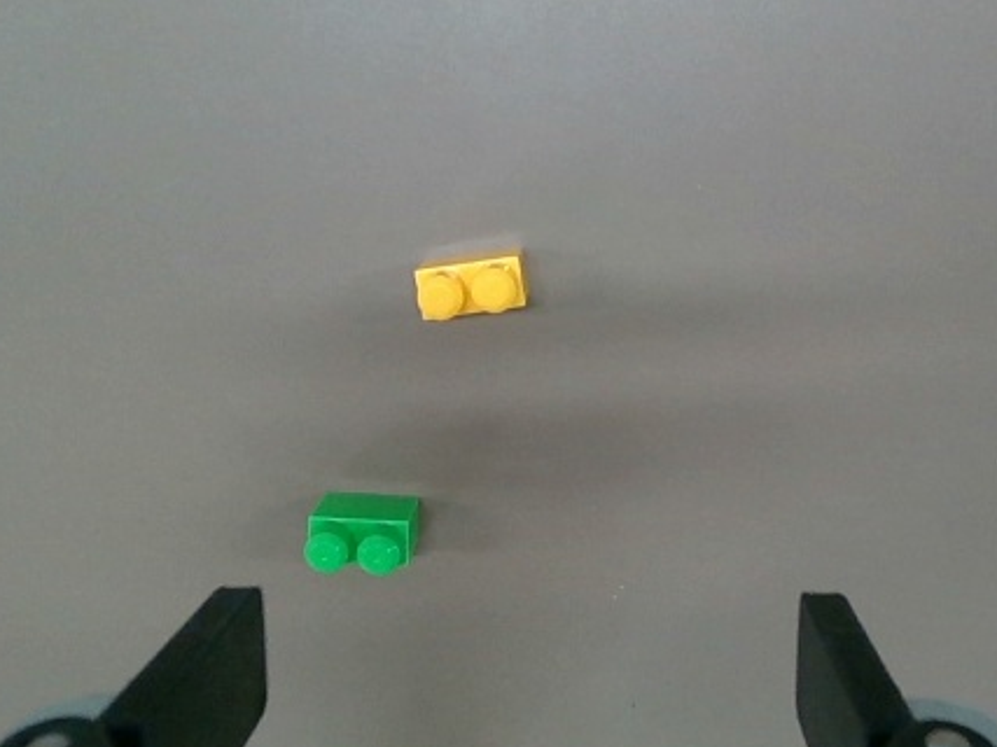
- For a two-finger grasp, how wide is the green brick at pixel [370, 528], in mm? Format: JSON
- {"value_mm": 67}
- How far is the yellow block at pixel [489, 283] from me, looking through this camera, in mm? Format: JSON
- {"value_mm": 529}
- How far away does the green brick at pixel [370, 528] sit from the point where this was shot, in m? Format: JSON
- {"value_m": 0.561}
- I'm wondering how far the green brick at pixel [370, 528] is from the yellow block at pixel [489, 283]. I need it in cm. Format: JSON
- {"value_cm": 17.4}
